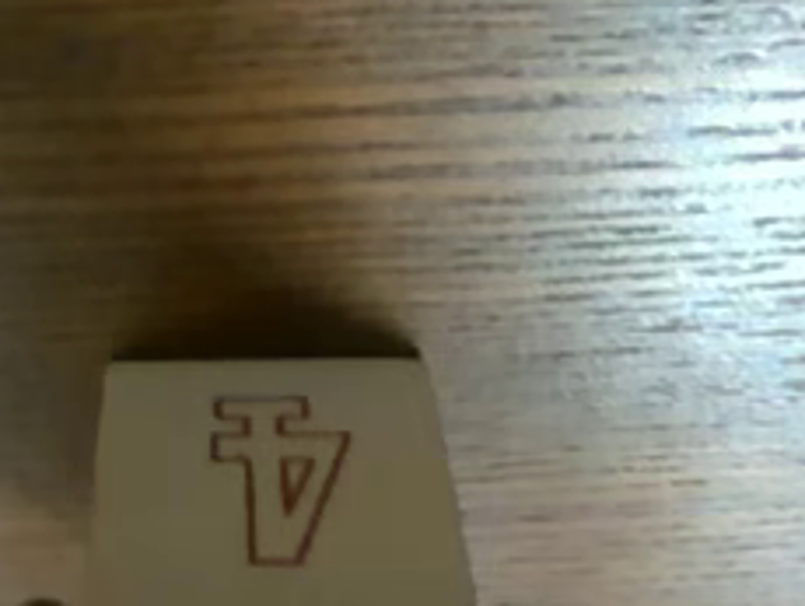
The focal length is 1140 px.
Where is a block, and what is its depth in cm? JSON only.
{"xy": [285, 583], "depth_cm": 8.7}
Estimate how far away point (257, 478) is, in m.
0.095
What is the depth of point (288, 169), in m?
0.094
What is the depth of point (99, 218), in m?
0.096
